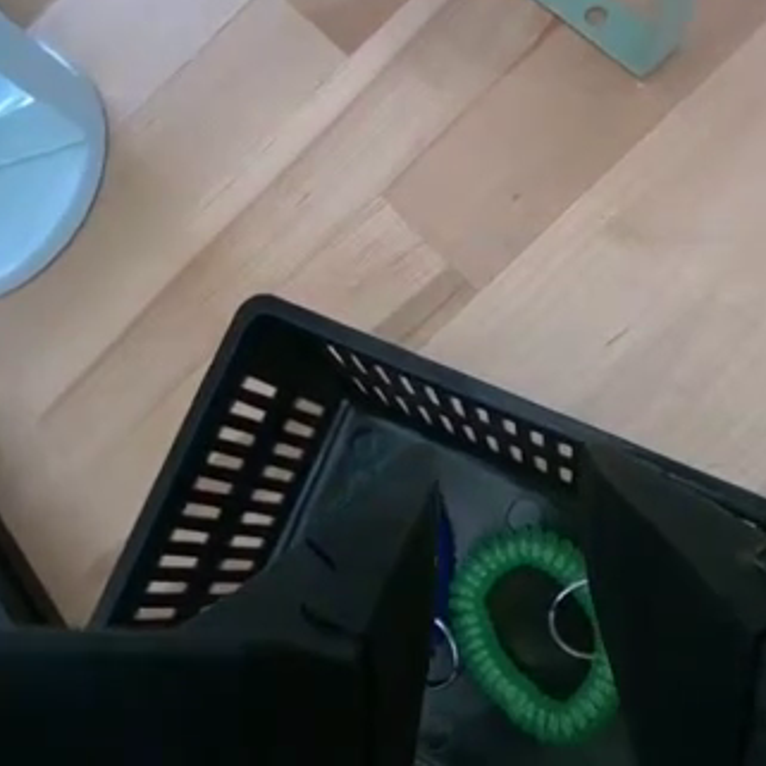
Relative to the end effector, the green coil falls on the right.
The camera's distance to the green coil comes out to 19 cm.
In the gripper's frame, the green coil's up/down displacement from the approach line is 10 cm down.
